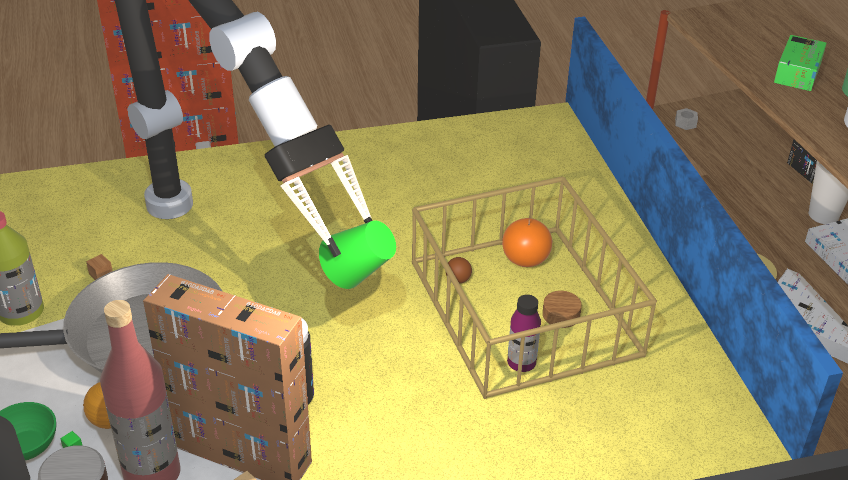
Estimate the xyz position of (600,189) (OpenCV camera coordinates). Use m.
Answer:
(0.315, -0.090, 2.033)

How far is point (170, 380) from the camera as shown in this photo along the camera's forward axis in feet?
4.83

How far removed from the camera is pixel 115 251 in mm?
1881

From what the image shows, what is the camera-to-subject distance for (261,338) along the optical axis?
4.413ft

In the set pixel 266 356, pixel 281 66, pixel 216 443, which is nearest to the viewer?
pixel 266 356

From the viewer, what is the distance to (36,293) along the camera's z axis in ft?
5.71

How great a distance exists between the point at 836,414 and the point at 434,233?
2.388 feet

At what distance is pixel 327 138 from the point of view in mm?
1547

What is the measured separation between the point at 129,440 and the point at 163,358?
0.362 feet

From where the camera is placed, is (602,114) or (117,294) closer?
(117,294)

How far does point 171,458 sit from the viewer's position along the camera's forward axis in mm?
1493

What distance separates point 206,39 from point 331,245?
1582 mm

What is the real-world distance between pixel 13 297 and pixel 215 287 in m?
0.30

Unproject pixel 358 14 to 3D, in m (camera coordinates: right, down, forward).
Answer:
(-0.239, -0.822, 4.159)

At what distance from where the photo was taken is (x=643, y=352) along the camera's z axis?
1707 mm

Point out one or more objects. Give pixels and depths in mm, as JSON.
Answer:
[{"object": "cup", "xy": [357, 253], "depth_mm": 1498}, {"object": "box", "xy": [232, 378], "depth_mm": 1414}]

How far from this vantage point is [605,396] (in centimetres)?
165.2

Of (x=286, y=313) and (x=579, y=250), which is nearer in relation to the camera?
(x=286, y=313)
